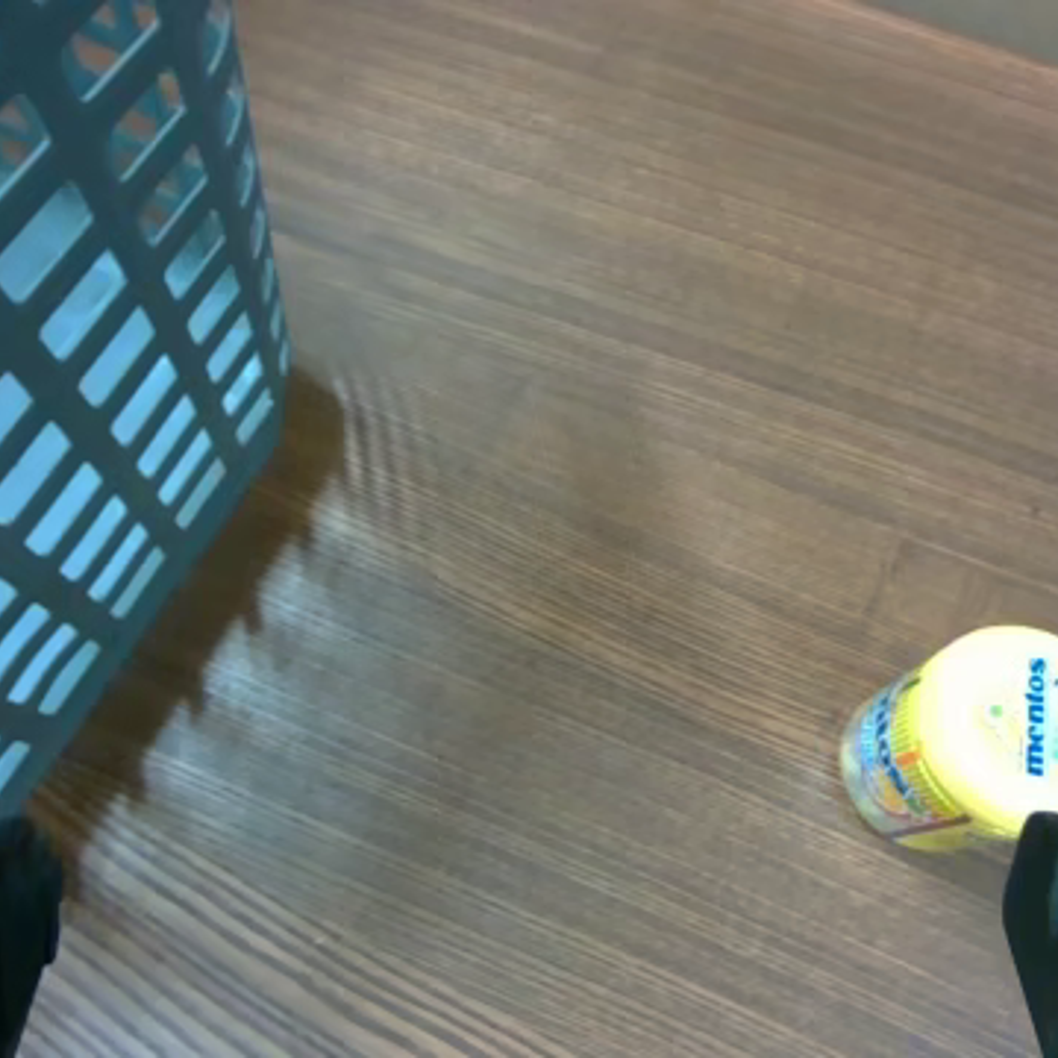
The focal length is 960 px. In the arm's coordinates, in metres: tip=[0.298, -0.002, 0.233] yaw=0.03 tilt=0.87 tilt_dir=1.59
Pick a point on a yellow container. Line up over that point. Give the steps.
Yellow container: at (997, 739)
Spot straight below the gripper: (518, 927)
Offset right in the picture ≈ 0.126 m
Offset up in the picture ≈ 0.044 m
Picture right, in the arm's axes = (cos(yaw), sin(yaw)) = (cos(0.03), sin(0.03)) = (1.000, 0.030)
Picture up, in the arm's axes = (-sin(yaw), cos(yaw)) = (-0.030, 1.000)
Move = offset right * picture right + offset up * picture up = 0.126 * (1.000, 0.030) + 0.044 * (-0.030, 1.000) = (0.125, 0.048) m
Target = tip + move = (0.298, -0.002) + (0.125, 0.048) = (0.423, 0.046) m
Length of the move = sqrt(0.125^2 + 0.048^2) = 0.134 m
Already lined up (within 0.02 m)? 0.134 >= 0.02, so no
